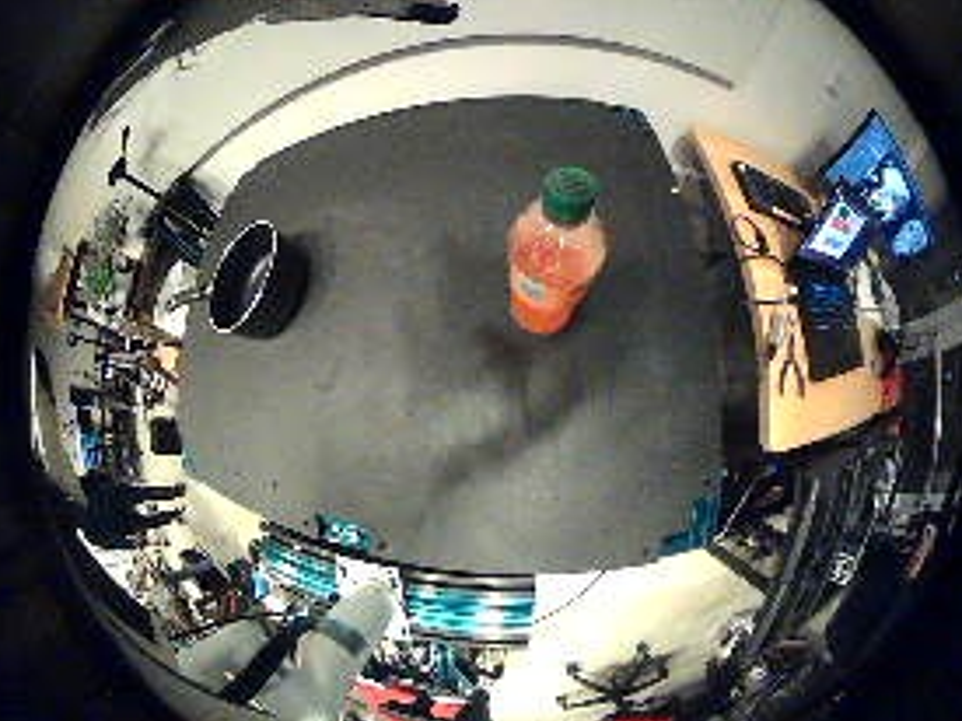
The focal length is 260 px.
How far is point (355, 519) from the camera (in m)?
0.310
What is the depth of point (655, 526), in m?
0.283
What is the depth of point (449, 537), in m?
0.300
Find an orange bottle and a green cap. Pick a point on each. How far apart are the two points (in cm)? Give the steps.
Orange bottle: at (557, 243), depth ≈ 16.0 cm
Green cap: at (571, 190), depth ≈ 12.8 cm
Gap in the image plane ≈ 1.8 cm
Depth gap = 16.0 - 12.8 = 3.2 cm
Total distance = √(gap in the image plane² + depth gap²) = √(1.8² + 3.2²) = 3.7 cm
